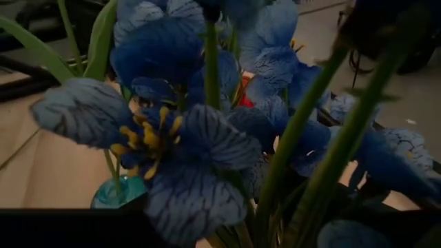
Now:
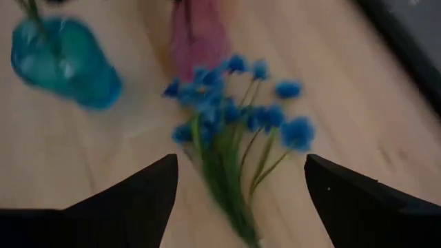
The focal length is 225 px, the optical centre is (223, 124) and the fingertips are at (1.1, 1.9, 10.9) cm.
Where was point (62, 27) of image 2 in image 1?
[127, 179]
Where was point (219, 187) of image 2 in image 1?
out of view
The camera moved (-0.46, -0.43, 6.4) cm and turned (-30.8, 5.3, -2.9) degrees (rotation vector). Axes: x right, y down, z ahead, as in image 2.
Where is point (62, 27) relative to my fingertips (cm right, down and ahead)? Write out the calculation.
Match in image 1: (127, 179)
Lens distortion: small
Without the rotation = (127, 179) rotated by (30.8, -5.3, 2.9) degrees = (99, 49)
Shift in x = 99 − 62 = 37 px
Pixels from centre = 99 − 223 = -124 px
Depth = (focal length × move right − pixels from centre × move ahead) / shift = (225 × (-0.46) − (-124) × 6.4) / 37 = (-103.5 − (-793.6)) / 37 = 690.1 / 37 = 18.7 cm
Right of the camera ≈ -13.6 cm
Down from the camera ≈ -8.2 cm
Offset = (right, down, depth) − fingertips = (-13.6, -8.2, 18.7) − (1.1, 1.9, 10.9) = (-14.7, -10.1, 7.8) cm
Between the fingers? no
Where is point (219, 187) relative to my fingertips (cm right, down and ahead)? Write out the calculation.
Match in image 1: out of view, so can't triangulate
Depth ≈ 23.0 cm
Right of the camera = (x − centre x) × depth / focal length = (219 − 223) × 23.0 / 225 = -0.4 cm
Down from the camera = (y − centre y) × depth / focal length = (187 − 124) × 23.0 / 225 = 6.4 cm
Offset = (right, down, depth) − fingertips = (-0.4, 6.4, 23.0) − (1.1, 1.9, 10.9) = (-1.5, 4.5, 12.1) cm
Between the fingers? no
